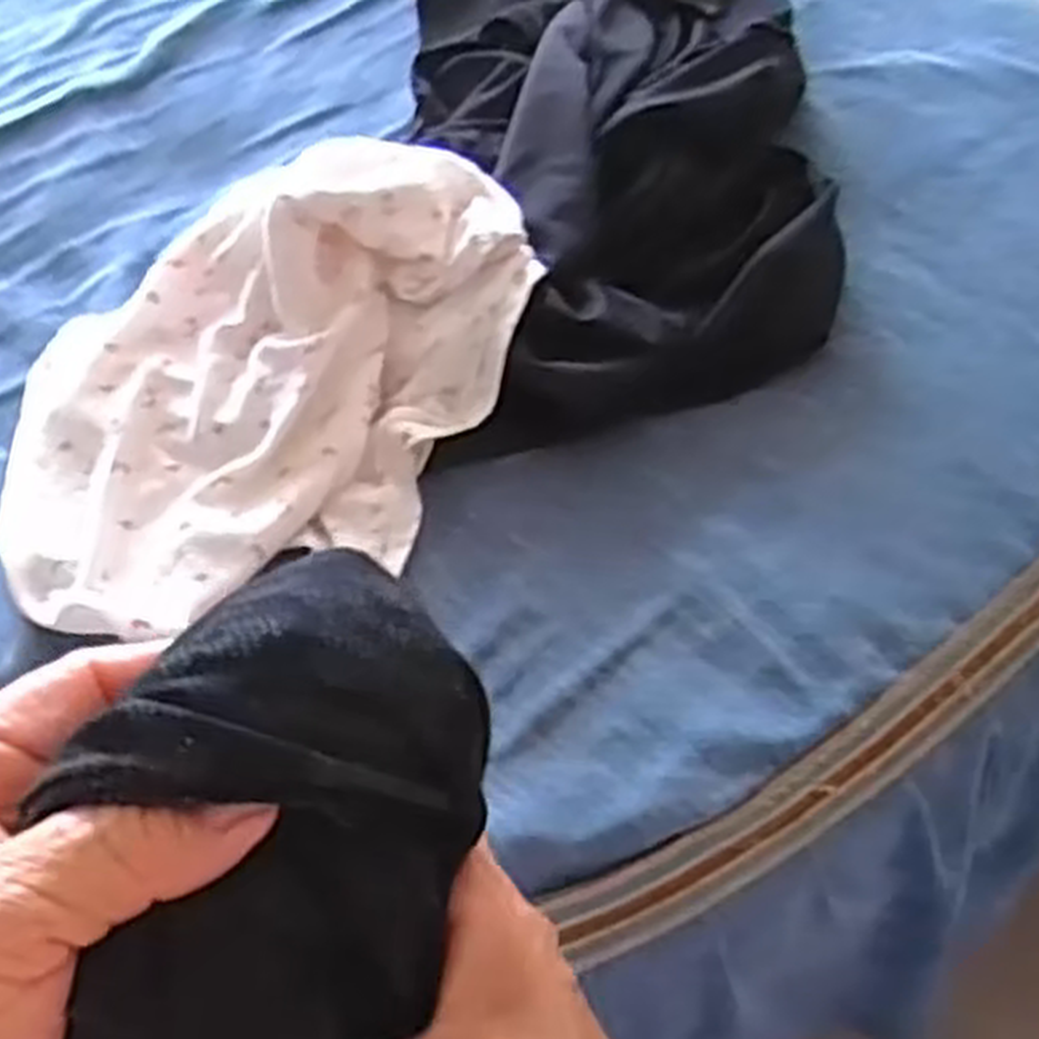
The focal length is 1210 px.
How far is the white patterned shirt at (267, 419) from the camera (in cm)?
52.3
